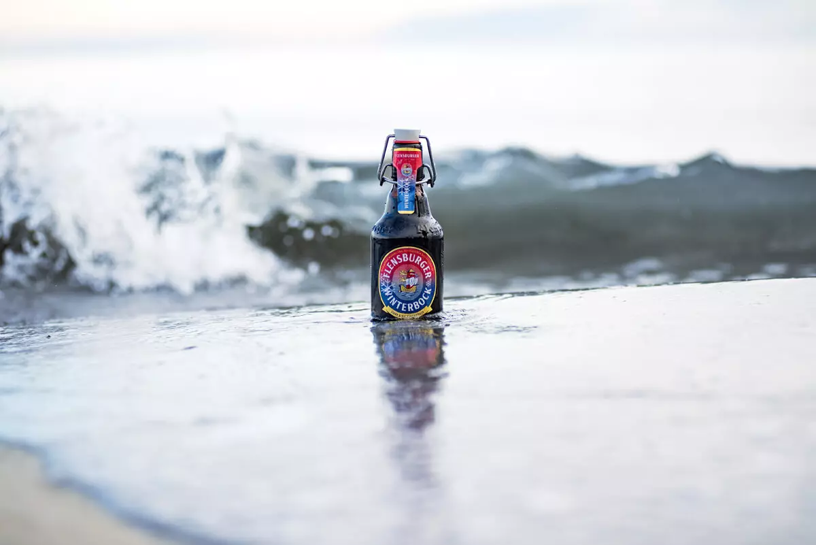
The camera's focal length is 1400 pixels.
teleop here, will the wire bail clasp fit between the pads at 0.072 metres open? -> yes
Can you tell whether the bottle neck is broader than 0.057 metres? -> no
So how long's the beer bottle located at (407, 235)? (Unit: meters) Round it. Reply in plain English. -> Lengthwise, the beer bottle located at (407, 235) comes in at around 0.2 metres.
